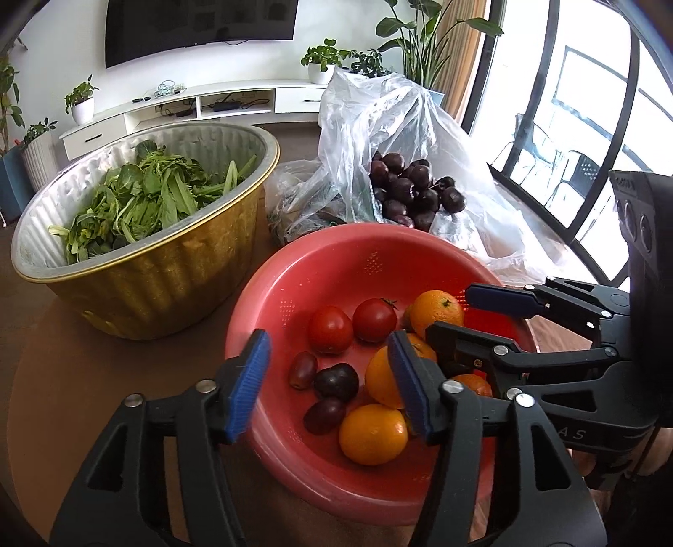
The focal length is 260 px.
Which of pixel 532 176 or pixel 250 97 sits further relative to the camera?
pixel 532 176

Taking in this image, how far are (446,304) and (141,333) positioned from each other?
0.691ft

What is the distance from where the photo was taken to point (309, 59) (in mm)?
1293

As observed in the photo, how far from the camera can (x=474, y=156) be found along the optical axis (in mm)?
258

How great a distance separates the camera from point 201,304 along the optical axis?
165mm

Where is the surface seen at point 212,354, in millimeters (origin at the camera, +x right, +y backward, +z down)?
(-83, -166, 61)

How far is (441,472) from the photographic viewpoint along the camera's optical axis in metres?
0.043

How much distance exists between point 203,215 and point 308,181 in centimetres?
12.4

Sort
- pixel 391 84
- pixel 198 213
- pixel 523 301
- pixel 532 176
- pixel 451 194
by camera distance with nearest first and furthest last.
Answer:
1. pixel 198 213
2. pixel 523 301
3. pixel 391 84
4. pixel 451 194
5. pixel 532 176

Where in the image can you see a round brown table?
(63, 358)

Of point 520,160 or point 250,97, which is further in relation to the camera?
point 520,160

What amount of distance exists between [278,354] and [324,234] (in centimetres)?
8.6

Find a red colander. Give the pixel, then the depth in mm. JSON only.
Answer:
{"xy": [337, 261], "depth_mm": 187}

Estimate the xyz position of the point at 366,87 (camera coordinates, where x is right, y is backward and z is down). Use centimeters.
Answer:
(3.4, -18.4, -15.9)

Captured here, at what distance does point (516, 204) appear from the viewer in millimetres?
1627

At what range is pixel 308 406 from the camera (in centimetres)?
14.4

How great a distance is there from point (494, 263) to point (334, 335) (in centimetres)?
16.4

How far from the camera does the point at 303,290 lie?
17.4cm

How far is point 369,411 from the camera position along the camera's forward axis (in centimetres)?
12.4
